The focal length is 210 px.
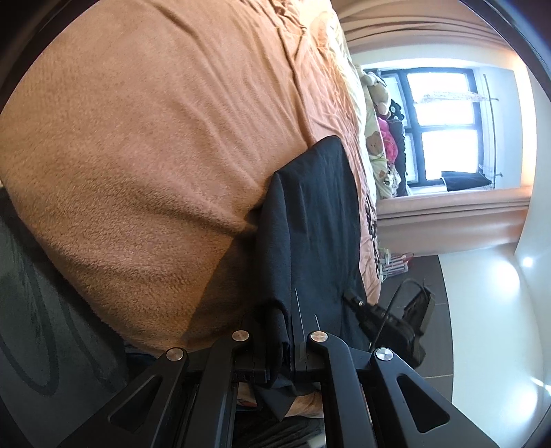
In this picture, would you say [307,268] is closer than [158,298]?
No

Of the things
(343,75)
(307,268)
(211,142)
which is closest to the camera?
(211,142)

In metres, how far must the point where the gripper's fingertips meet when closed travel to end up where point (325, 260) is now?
0.090

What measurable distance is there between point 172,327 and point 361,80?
1.722 m

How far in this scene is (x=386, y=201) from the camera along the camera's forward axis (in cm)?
163.5

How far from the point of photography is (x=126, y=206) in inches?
2.41

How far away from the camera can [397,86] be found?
1621 millimetres

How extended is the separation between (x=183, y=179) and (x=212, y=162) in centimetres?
2.4

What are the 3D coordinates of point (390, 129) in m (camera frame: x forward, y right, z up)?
(1.483, 0.996, 0.965)

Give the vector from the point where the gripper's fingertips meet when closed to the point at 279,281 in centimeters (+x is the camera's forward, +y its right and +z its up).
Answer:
(-3.3, 0.2, 1.6)

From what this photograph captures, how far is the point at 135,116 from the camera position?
61mm

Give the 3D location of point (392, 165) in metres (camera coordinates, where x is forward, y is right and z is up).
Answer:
(1.575, 1.019, 0.647)

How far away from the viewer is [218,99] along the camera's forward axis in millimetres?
109

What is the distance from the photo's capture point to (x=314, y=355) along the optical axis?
0.239 feet

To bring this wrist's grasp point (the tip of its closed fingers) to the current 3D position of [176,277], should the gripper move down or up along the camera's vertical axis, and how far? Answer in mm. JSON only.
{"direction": "up", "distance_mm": 19}

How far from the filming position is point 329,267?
0.213 m

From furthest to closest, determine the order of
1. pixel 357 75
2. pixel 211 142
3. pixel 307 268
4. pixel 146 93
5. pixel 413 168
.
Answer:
pixel 413 168, pixel 357 75, pixel 307 268, pixel 211 142, pixel 146 93

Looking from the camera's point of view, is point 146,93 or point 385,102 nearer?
point 146,93

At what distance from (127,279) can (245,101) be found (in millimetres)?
148

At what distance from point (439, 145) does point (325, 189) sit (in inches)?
109.75

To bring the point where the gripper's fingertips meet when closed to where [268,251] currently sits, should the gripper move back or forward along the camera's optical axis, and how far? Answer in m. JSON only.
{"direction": "back", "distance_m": 0.021}

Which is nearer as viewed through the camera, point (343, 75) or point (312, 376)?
point (312, 376)

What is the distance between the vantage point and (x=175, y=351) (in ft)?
0.213

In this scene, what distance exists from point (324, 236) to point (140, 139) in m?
0.175

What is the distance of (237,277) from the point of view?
11.5 cm

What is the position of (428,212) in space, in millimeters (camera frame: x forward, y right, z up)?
(1515, 1341, 241)

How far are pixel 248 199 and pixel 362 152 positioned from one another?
1.043 m
